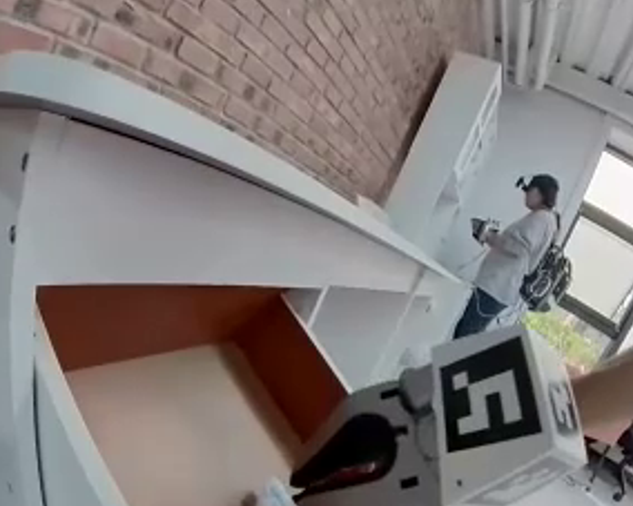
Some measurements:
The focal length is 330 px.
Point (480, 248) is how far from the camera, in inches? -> That's 115.3 inches.
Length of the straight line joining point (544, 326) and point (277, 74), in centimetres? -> Approximately 333.1 centimetres.
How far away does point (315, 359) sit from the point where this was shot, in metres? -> Approximately 0.388 metres.
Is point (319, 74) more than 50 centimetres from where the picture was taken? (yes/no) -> yes
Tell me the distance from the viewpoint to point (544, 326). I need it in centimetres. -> About 296.6 centimetres from the camera.
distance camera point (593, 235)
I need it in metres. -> Point (593, 235) sits about 2.879 metres away.
